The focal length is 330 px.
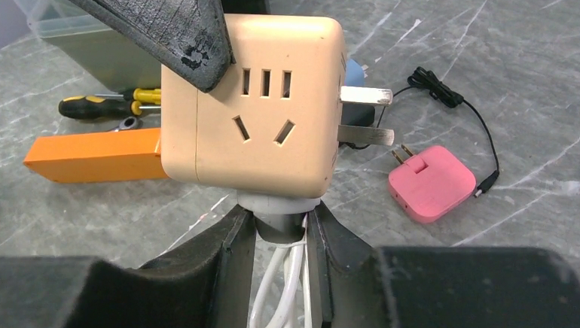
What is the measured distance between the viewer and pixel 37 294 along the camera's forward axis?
0.032 meters

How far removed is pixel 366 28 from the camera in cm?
42.2

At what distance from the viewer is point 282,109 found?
9.9 cm

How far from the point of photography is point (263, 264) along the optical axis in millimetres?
290

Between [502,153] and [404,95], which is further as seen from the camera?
[404,95]

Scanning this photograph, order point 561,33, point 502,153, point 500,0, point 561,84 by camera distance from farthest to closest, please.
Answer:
point 500,0 → point 561,33 → point 561,84 → point 502,153

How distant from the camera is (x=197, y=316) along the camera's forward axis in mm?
54

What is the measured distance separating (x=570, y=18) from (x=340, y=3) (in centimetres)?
27.7

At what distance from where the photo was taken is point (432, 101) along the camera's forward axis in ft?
1.140

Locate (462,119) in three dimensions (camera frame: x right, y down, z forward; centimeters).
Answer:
(17.8, -4.6, 33.0)

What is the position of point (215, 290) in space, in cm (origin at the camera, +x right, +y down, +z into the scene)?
(-1.4, 2.4, 6.3)

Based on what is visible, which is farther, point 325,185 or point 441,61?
point 441,61

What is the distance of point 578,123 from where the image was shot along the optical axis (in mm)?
307

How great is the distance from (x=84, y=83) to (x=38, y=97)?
0.228 ft

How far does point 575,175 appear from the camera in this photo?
283 mm

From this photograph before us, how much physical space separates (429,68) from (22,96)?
0.552 m

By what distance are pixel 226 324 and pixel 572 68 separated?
1.431ft

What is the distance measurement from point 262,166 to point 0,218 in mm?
413

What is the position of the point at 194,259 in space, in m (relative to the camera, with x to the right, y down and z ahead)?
(-0.023, 0.023, 0.078)

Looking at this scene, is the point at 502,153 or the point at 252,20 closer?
the point at 252,20

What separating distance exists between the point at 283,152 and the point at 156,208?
277 mm

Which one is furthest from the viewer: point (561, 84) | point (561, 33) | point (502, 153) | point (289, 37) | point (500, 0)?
point (500, 0)

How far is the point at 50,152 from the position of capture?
33.6 cm
